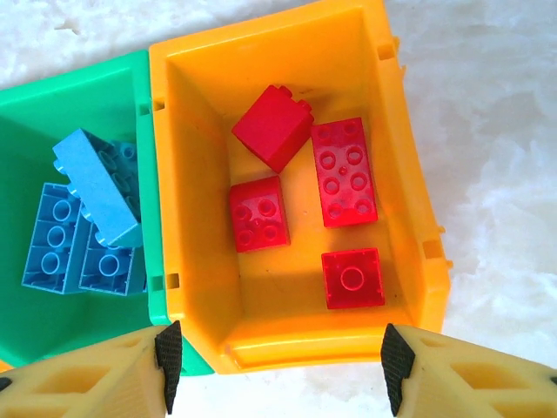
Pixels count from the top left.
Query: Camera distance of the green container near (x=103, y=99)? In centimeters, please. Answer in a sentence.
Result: The green container near (x=103, y=99) is at a depth of 19.6 cm.
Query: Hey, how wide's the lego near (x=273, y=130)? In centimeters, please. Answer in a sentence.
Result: Side to side, the width of the lego near (x=273, y=130) is about 4.0 cm.
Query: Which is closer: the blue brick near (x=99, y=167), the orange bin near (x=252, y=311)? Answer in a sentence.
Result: For the blue brick near (x=99, y=167) versus the orange bin near (x=252, y=311), closer to the camera is the blue brick.
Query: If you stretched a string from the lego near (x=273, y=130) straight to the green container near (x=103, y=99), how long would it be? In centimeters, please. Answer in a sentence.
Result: A straight line from the lego near (x=273, y=130) to the green container near (x=103, y=99) would be 10.0 cm long.
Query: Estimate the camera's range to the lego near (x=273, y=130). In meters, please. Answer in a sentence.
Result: From where the picture was taken, the lego near (x=273, y=130) is about 0.204 m away.
